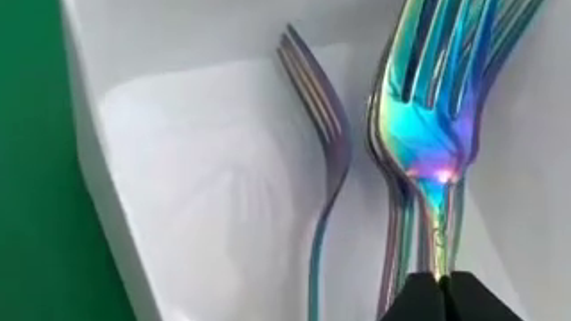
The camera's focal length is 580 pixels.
- How far into the scene is the surface at (257, 205), counting from the camera (millimeters)?
- roughly 178mm
- How far back from the lens is the surface at (125, 302) (millimeters)?
- roughly 165mm
- Next, the distance between the surface at (34, 284) and the surface at (125, 302). [millimeters]
- roughly 23mm
